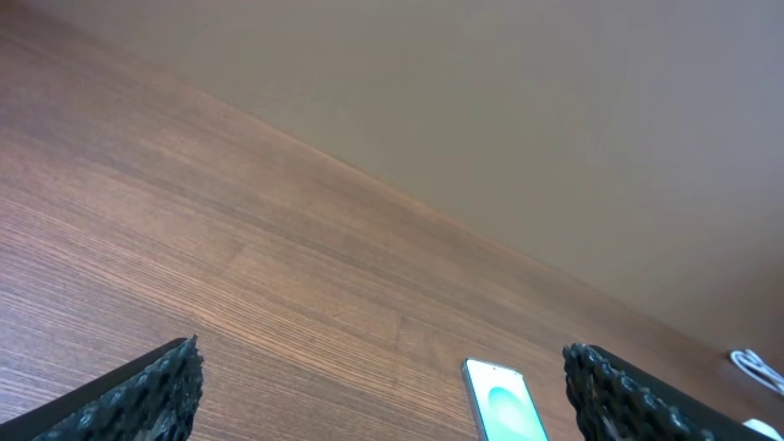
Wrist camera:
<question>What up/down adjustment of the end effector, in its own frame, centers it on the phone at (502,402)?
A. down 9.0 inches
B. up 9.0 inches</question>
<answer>A</answer>
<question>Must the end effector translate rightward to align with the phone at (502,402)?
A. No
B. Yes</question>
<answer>B</answer>
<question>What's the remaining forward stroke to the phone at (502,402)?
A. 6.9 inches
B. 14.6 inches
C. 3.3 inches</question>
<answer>A</answer>
